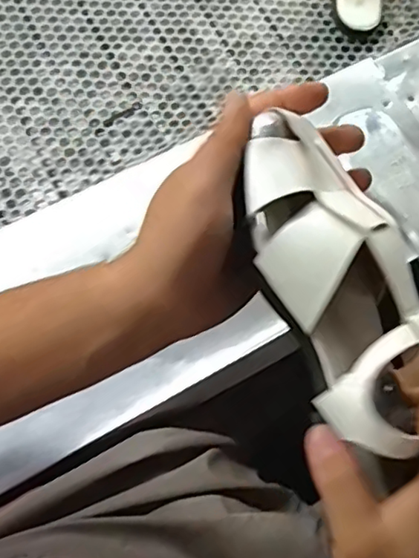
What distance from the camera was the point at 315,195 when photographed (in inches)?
12.73

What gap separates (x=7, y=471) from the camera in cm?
57.2

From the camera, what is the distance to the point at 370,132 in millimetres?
646

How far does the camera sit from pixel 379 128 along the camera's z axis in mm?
648

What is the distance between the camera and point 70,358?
14.10 inches

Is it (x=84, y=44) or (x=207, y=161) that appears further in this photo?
(x=84, y=44)

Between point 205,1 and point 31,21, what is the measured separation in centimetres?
21.9

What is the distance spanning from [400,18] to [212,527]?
0.661 m

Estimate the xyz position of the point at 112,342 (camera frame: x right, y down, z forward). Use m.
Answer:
(-0.054, 0.037, 0.351)

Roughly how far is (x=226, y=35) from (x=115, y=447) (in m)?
0.516

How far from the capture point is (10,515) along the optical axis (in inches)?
21.06

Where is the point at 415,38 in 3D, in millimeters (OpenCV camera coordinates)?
(263, -305, 705)

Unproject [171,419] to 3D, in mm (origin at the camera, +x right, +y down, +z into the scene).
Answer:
(-35, 145, 605)

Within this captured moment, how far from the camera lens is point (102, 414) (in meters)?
0.581

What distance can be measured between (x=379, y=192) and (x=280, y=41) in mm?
261

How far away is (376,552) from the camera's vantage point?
0.298m

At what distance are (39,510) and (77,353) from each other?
9.85 inches

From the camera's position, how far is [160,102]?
28.27 inches

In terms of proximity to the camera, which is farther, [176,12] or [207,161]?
[176,12]

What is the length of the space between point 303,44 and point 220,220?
508 mm

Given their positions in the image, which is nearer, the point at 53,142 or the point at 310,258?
the point at 310,258
